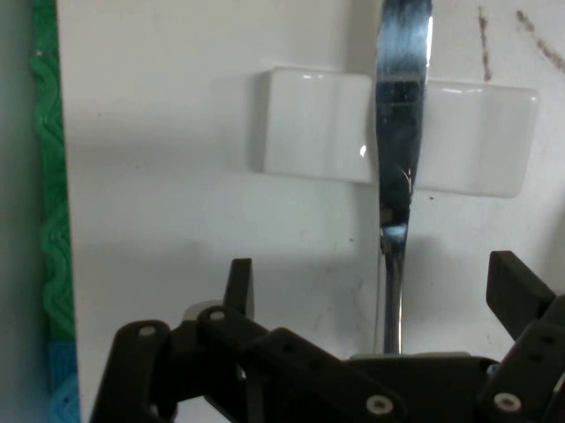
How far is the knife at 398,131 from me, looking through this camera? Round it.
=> 21 centimeters.
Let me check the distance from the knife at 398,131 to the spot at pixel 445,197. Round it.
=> 4 centimeters.
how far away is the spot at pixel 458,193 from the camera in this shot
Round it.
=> 22 centimeters.
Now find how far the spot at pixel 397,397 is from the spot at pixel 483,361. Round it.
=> 3 centimeters.
